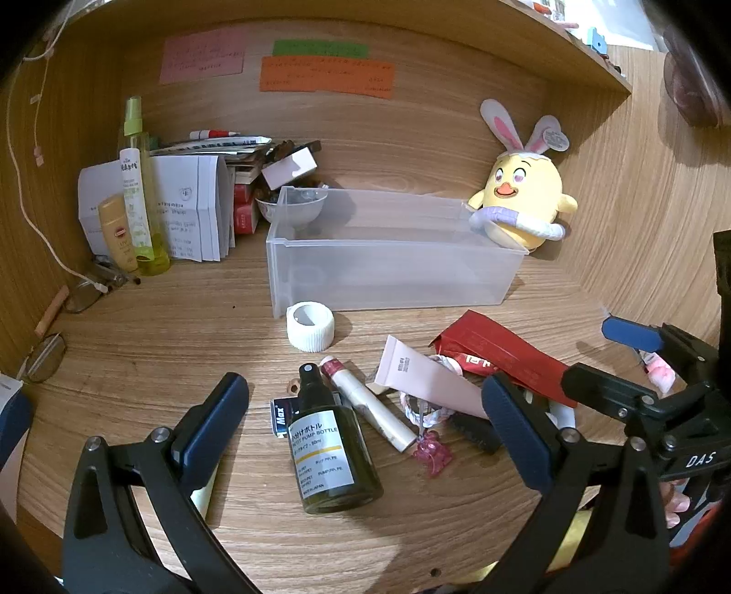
Not the pixel distance, the real one: how far is the tall spray bottle at (x=139, y=192) from the red pouch at (x=498, y=357)?
Options: 25.6 inches | 72.5 inches | 15.2 inches | 43.1 inches
15.2 inches
Tell me if the dark green pump bottle at (x=331, y=450) is nearer to the camera than 10 inches.
Options: Yes | No
Yes
Measure how much further back the yellow bunny-eared plush at (x=525, y=206) is relative to the pink tube at (x=425, y=379).
Options: 8.8 inches | 14.6 inches
8.8 inches
Estimate the camera's range to pixel (x=277, y=517).
Options: 4.5 inches | 1.2 inches | 2.9 inches | 1.9 inches
4.5 inches
Is it the case that the slim white tube at (x=366, y=407) is closer to the camera than the tall spray bottle at (x=139, y=192)?
Options: Yes | No
Yes
Is pixel (x=431, y=313) further away from the camera than pixel (x=301, y=335)?
Options: Yes | No
Yes
Find out if pixel (x=415, y=95) is farther than 10 inches from the camera
Options: Yes | No
Yes
